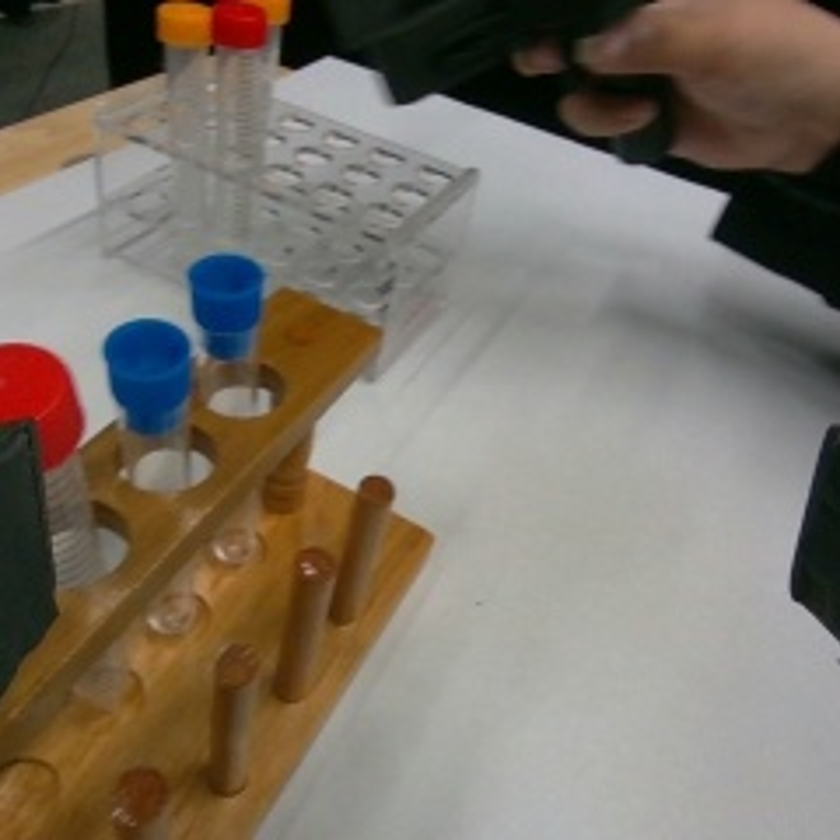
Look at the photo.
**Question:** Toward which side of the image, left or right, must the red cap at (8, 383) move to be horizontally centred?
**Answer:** right

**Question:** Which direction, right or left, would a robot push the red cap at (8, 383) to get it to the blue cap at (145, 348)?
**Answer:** right

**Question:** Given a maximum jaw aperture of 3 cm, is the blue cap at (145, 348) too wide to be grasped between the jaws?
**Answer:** no

